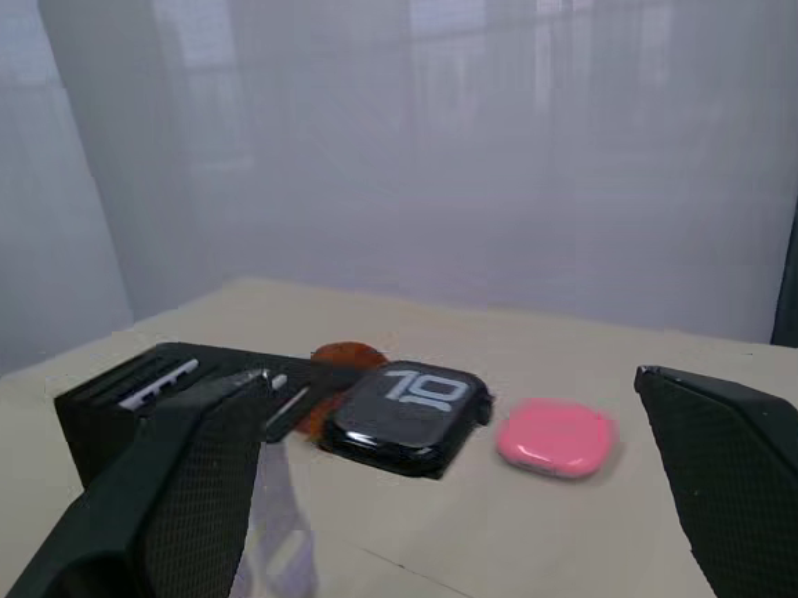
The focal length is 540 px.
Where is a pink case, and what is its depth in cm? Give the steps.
Pixel: (559, 438)
Endpoints: (500, 429), (611, 446)
Apparent span = sqrt((611 - 500)^2 + (446 - 429)^2) = 112 px
Real span: about 8.0 cm
Depth = focal length * real span / apparent span = 540 * 8.0 / 112 = 38.6 cm
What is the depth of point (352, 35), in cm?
84.9
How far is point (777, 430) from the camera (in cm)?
7.1
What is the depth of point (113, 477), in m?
0.07
